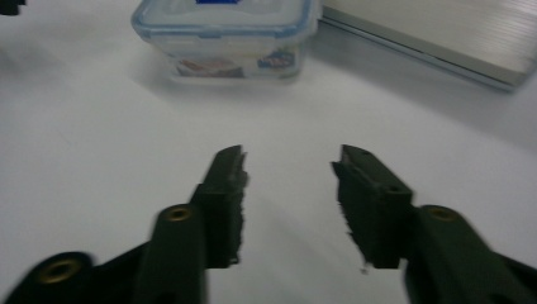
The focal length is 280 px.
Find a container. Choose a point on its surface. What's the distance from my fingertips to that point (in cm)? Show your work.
Where the fingertips would meet: at (289, 167), depth ≈ 11.2 cm
Container: at (226, 39), depth ≈ 17.2 cm
Forward = object depth − fingertip depth = 17.2 − 11.2 = 6.0 cm
Right of the fingertips ≈ -3.5 cm
Down from the fingertips ≈ -7.7 cm
Total distance = √(forward² + right² + down²) = √(6.0² + (-3.5)² + (-7.7)²) = 10.4 cm
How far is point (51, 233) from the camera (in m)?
0.16
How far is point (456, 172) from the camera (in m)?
0.16
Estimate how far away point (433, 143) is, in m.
0.17
